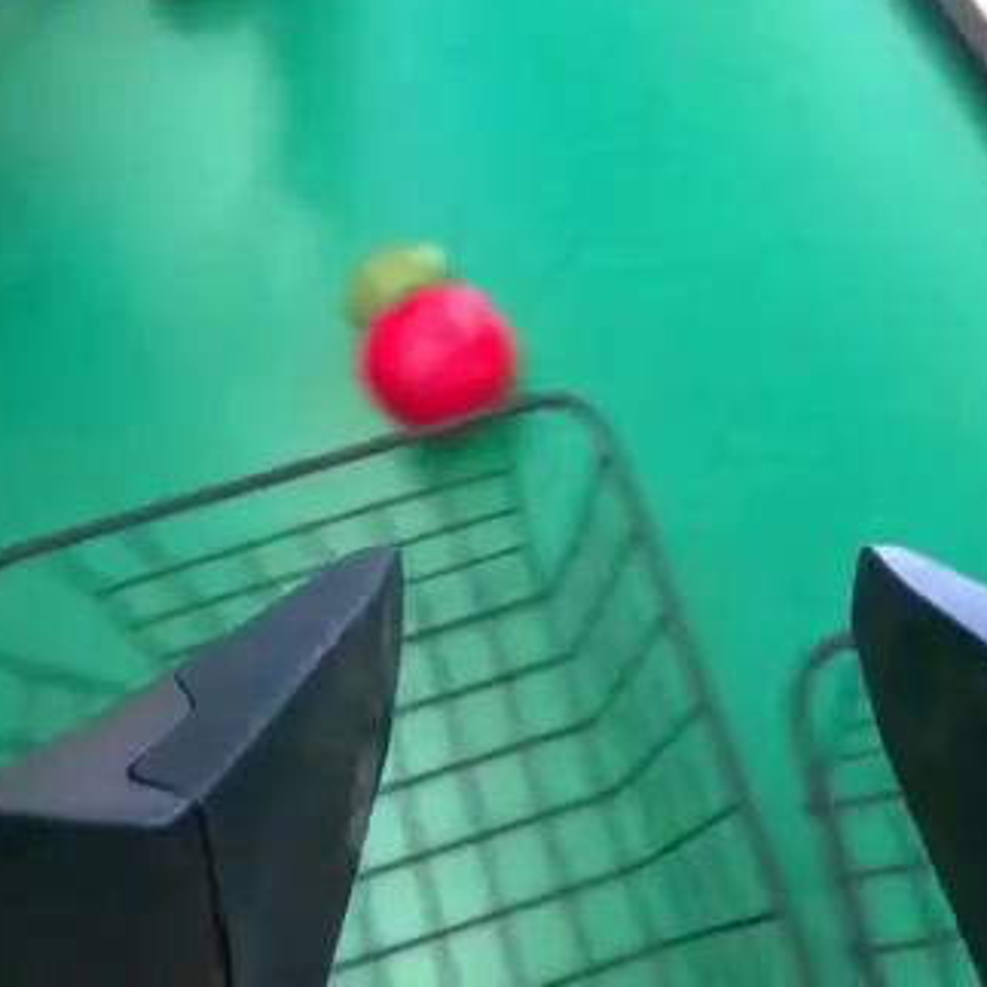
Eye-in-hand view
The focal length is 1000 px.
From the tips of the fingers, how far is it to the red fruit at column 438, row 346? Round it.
32 cm
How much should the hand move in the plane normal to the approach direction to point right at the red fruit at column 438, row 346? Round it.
6 cm left, 5 cm down
